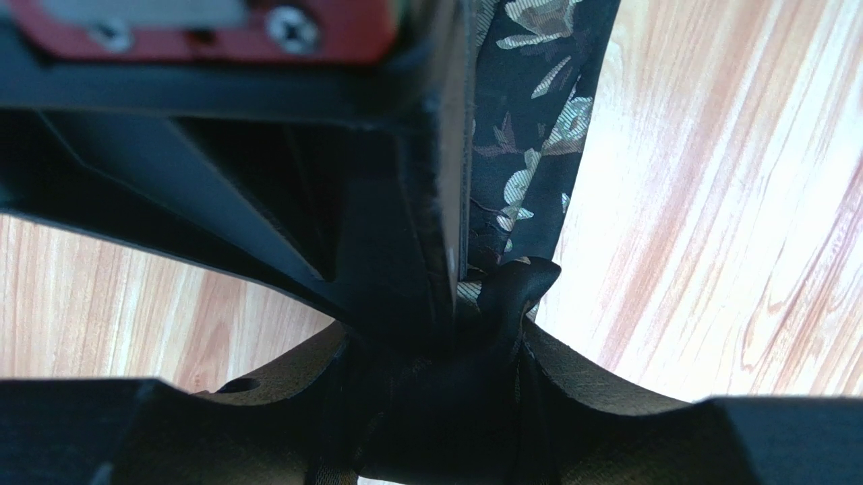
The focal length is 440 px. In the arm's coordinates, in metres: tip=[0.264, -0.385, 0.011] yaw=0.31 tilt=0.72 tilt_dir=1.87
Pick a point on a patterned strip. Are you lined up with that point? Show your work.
Patterned strip: pixel (526, 132)
Going straight down, the gripper lands at: (435, 302)
Offset right in the picture ≈ 0.027 m
Offset up in the picture ≈ 0.056 m
Picture right, in the arm's axes = (cos(yaw), sin(yaw)) = (cos(0.31), sin(0.31)) = (0.952, 0.305)
Picture up, in the arm's axes = (-sin(yaw), cos(yaw)) = (-0.305, 0.952)
Move = offset right * picture right + offset up * picture up = 0.027 * (0.952, 0.305) + 0.056 * (-0.305, 0.952) = (0.009, 0.062) m
Goal = tip + move = (0.264, -0.385) + (0.009, 0.062) = (0.273, -0.323) m
Distance to move = sqrt(0.009^2 + 0.062^2) = 0.063 m
Lined up (within 0.02 m)? 0.063 >= 0.02, so no
